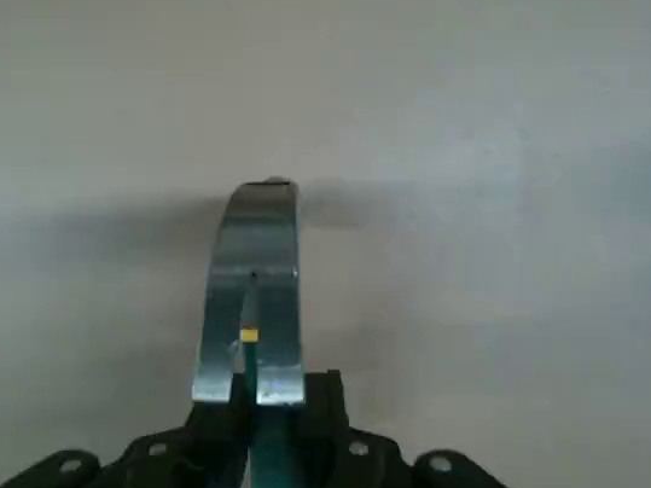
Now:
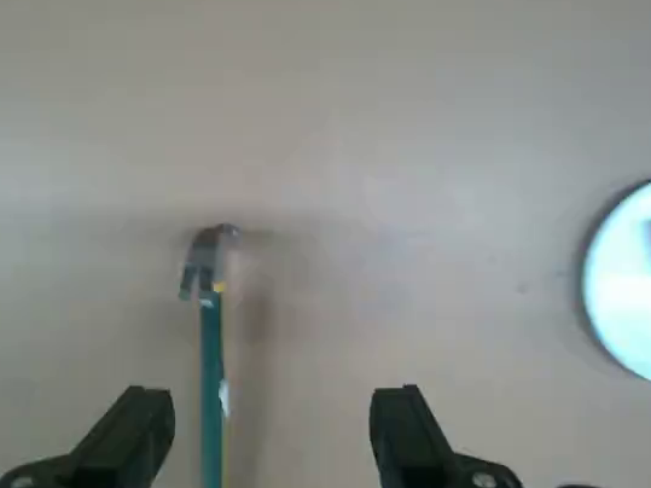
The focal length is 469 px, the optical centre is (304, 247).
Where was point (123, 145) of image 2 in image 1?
[129, 54]
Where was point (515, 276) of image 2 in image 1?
out of view
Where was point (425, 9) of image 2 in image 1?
out of view
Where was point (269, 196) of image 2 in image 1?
[425, 118]
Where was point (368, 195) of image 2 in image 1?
[617, 92]
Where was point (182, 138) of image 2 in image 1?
[242, 25]
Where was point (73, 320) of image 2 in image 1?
[76, 399]
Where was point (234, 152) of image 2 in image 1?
[347, 41]
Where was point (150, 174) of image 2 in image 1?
[187, 104]
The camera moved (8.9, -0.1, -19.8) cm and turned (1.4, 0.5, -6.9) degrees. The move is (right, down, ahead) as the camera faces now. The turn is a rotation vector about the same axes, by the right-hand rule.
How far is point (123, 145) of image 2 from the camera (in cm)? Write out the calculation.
Same point in image 1: (129, 54)
Lens distortion: small
Corrected for the turn = (129, 54) rotated by (-1.4, -0.5, 6.9) degrees = (150, 47)
Parallax in y = 47 - 145 = -98 px
Pixels from centre = 47 - 247 = -200 px
Depth = (focal length * move down - pixels from centre * move ahead) / parallax = (469 * (-0.1) - (-200) * (-19.8)) / (-98) = (-46.9 - 3960) / (-98) = -4006.9 / (-98) = 40.9 cm
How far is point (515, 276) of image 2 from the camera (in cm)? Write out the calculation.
Same point in image 1: out of view, so can't triangulate
Depth: about 40.9 cm
